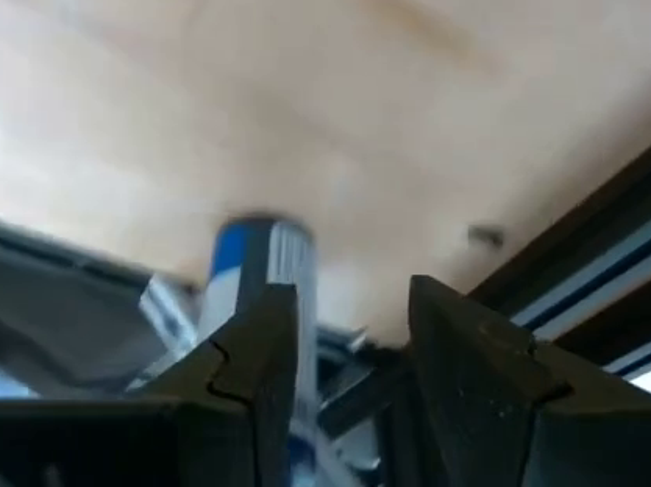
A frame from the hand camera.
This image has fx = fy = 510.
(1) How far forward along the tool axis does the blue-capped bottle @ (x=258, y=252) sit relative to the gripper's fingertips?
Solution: Around 4 centimeters forward.
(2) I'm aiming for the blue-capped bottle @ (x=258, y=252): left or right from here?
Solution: That's left.
